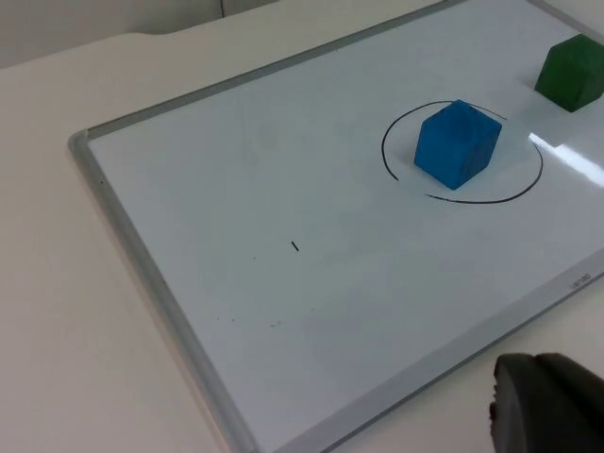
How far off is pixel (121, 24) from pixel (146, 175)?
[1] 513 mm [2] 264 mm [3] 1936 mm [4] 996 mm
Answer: [2] 264 mm
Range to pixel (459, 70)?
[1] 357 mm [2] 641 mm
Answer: [2] 641 mm
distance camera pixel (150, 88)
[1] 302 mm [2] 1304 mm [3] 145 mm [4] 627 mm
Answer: [4] 627 mm
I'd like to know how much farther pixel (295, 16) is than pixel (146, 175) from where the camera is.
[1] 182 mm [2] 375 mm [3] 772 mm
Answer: [1] 182 mm
